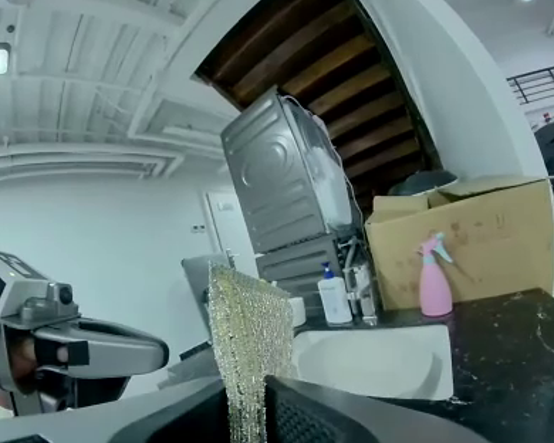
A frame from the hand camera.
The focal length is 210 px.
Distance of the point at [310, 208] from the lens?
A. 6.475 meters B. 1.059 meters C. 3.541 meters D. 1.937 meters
B. 1.059 meters
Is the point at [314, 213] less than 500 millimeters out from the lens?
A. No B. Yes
A. No
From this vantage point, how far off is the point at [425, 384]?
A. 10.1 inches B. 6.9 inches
A. 10.1 inches
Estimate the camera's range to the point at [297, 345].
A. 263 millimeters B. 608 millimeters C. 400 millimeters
B. 608 millimeters
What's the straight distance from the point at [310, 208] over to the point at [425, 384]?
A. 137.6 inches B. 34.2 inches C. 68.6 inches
B. 34.2 inches
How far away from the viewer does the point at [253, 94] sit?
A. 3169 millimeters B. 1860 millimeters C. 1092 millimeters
B. 1860 millimeters
